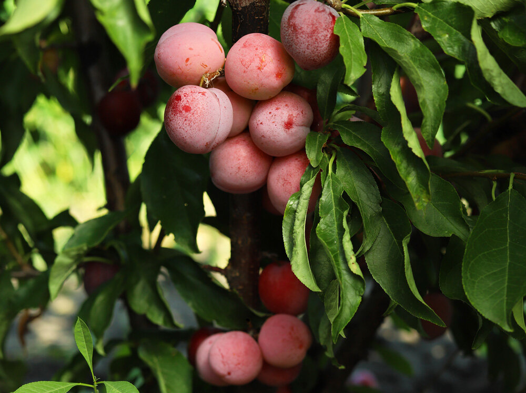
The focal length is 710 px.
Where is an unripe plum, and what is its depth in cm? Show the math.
Location: (258, 67)
Edge pixels: (224, 65), (293, 69)
Apparent span = √((293 − 224)² + (69 − 65)²) = 69 px
Actual span ≈ 4.4 cm
Distance = focal length × actual span ÷ apparent span = 710 × 4.4 ÷ 69 = 45.3 cm
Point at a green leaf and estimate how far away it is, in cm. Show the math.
Location: (340, 251)
Edge pixels: (330, 164), (335, 342)
Apparent span = √((335 − 330)² + (342 − 164)²) = 178 px
Actual span ≈ 10.8 cm
Distance = focal length × actual span ÷ apparent span = 710 × 10.8 ÷ 178 = 43.1 cm
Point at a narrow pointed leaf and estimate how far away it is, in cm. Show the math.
Location: (413, 68)
Edge pixels: (369, 15), (441, 121)
Apparent span = √((441 − 369)² + (121 − 15)²) = 128 px
Actual span ≈ 7.4 cm
Distance = focal length × actual span ÷ apparent span = 710 × 7.4 ÷ 128 = 41.0 cm
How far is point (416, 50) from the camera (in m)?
0.420
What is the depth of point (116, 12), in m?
0.350
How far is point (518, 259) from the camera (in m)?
0.421
